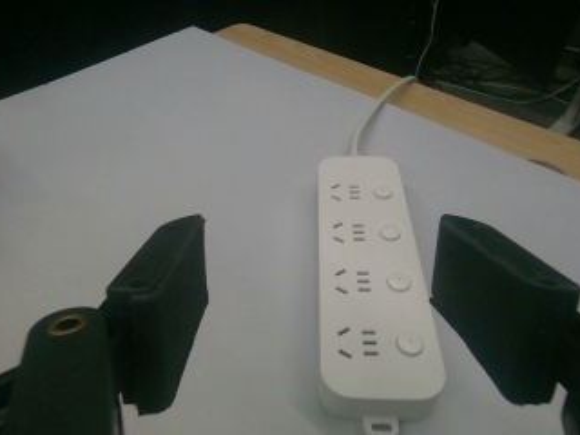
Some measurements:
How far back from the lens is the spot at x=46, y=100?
Around 48.8 cm
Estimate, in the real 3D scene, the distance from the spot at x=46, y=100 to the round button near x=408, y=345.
Around 51.2 cm
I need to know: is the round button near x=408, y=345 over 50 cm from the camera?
No
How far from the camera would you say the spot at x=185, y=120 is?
Around 44.6 cm
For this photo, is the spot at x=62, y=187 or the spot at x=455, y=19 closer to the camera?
The spot at x=62, y=187
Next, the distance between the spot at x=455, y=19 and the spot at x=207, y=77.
Around 164.0 cm
